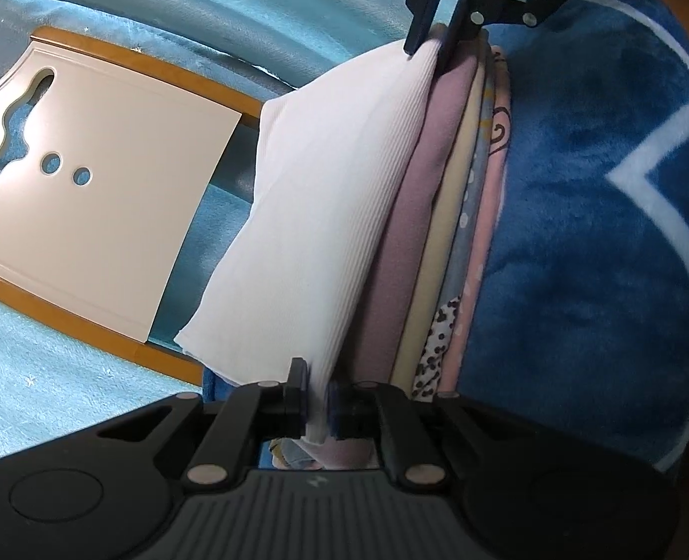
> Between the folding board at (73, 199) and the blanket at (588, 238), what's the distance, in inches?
around 20.9 in
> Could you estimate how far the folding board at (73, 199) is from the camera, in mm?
around 389 mm
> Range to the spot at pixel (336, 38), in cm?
around 52.1 cm
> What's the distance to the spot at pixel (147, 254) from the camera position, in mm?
around 437 mm
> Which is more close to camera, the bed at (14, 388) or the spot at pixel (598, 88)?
the spot at pixel (598, 88)
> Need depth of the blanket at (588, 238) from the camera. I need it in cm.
around 13.1 cm
